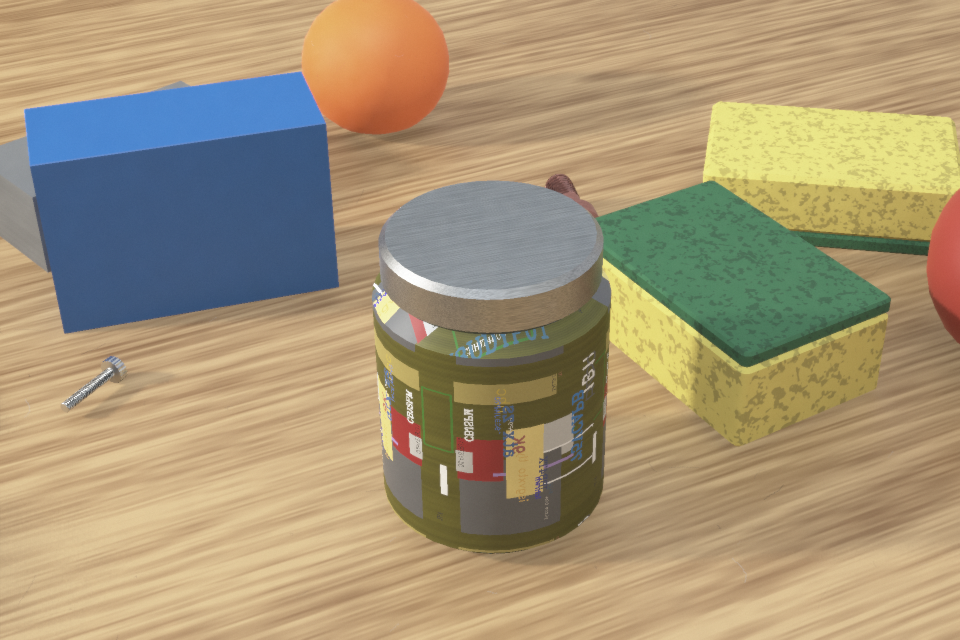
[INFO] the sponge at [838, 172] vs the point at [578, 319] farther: the sponge at [838, 172]
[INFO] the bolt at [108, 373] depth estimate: 21.5 inches
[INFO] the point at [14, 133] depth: 28.2 inches
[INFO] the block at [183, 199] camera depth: 22.1 inches
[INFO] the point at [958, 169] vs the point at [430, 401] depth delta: 6.7 inches
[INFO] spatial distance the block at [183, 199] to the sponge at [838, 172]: 10.2 inches
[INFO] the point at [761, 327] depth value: 19.8 inches
